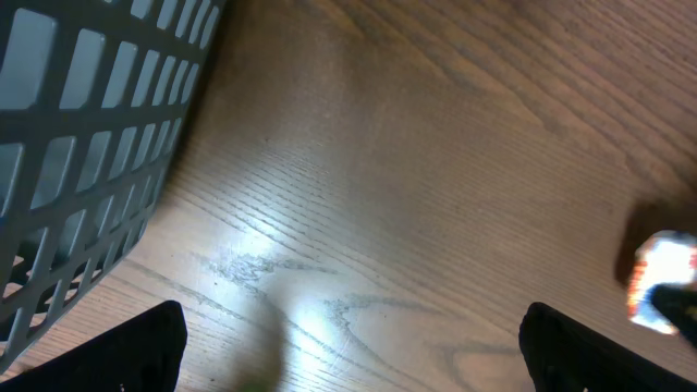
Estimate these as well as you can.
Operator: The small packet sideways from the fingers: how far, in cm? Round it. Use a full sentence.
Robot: The left/right gap between the gripper fingers and the small packet measures 26cm to the right.
